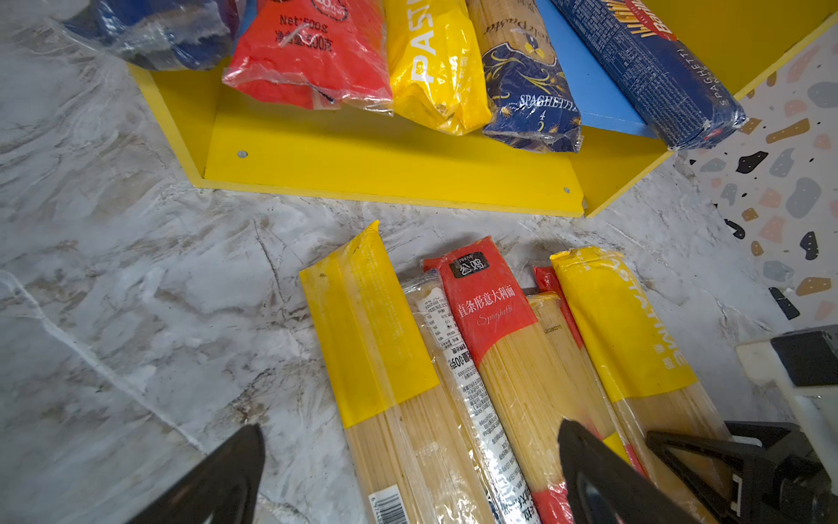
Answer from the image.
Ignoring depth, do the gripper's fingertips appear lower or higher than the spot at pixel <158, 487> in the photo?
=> In the photo, the gripper's fingertips appear higher than the spot at pixel <158, 487>.
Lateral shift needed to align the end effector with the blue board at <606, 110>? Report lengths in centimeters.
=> Approximately 19.1 cm right.
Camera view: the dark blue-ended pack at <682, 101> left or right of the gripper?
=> Hmm, right.
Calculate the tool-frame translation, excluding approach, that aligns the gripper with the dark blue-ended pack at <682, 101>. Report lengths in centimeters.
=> The alignment correction needed for the dark blue-ended pack at <682, 101> in the tool frame is 24.5 cm right and 10.1 cm up.
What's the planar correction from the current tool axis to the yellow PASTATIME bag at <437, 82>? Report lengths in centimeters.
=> The in-plane displacement from the gripper axis to the yellow PASTATIME bag at <437, 82> amounts to 1.8 cm right and 10.7 cm up.
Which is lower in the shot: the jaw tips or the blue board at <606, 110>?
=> The jaw tips are lower in the shot.
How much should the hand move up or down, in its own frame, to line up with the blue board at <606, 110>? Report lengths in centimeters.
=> The up/down offset of the blue board at <606, 110> from the tool axis, in the gripper's own frame, is 9.4 cm up.
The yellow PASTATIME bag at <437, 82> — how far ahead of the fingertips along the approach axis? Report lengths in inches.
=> Around 6.1 in to go.
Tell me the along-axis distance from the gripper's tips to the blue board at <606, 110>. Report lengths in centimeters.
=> I'd say 25.8 cm.
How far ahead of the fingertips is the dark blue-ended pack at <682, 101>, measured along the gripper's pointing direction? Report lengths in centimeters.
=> The dark blue-ended pack at <682, 101> is 23.8 cm ahead.
